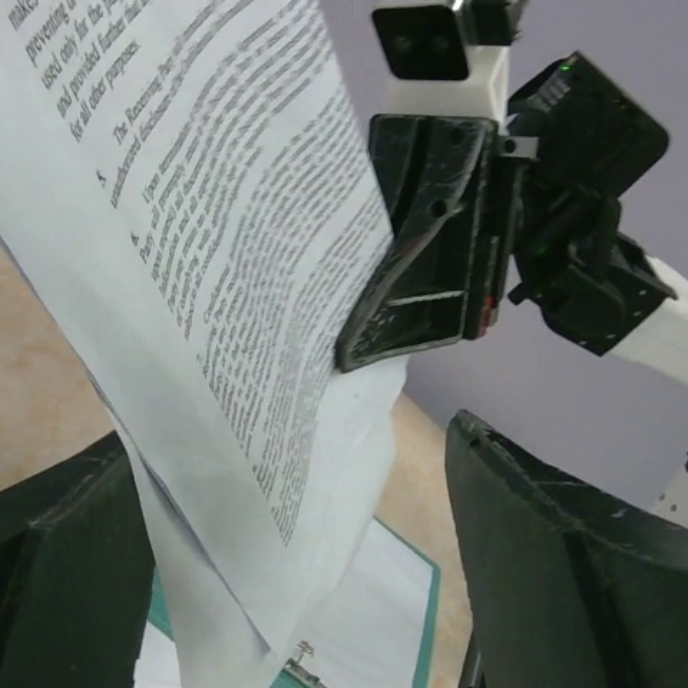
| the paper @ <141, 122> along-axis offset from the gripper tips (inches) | 1.5 |
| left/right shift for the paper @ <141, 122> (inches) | left by 1.4 |
